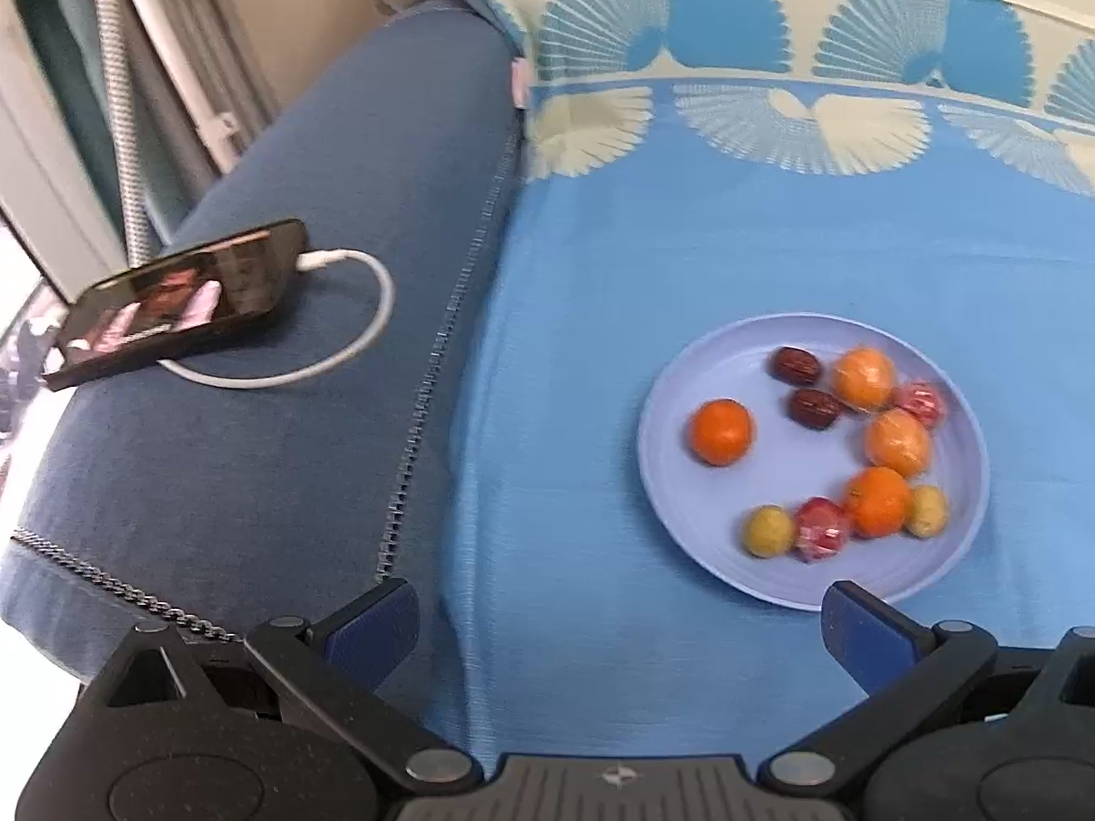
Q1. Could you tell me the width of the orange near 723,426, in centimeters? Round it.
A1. 4 centimeters

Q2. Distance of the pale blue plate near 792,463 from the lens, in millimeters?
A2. 340 millimeters

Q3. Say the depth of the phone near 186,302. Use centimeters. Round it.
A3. 23 centimeters

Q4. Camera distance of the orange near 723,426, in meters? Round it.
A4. 0.33 meters

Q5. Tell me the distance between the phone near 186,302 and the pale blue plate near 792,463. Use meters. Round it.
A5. 0.33 meters

